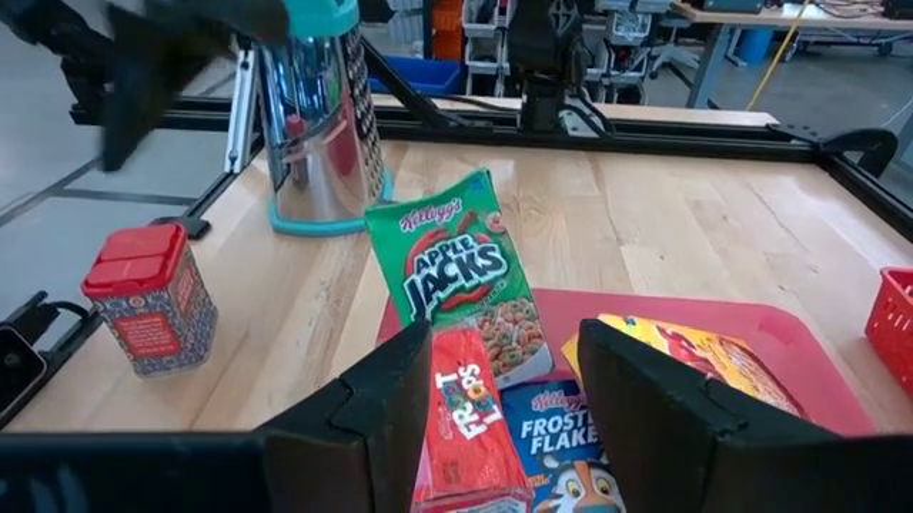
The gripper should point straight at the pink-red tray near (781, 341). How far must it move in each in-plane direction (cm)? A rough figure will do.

19 cm to the right; 9 cm down

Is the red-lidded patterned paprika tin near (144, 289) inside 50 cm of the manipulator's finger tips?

yes

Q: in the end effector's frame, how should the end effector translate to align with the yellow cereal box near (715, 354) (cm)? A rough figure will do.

13 cm to the right; 9 cm down

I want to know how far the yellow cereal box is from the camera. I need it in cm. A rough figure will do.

26 cm

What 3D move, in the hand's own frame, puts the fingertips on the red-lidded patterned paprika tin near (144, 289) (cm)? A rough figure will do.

20 cm to the left; 6 cm down; 15 cm forward

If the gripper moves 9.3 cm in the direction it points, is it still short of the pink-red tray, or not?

yes

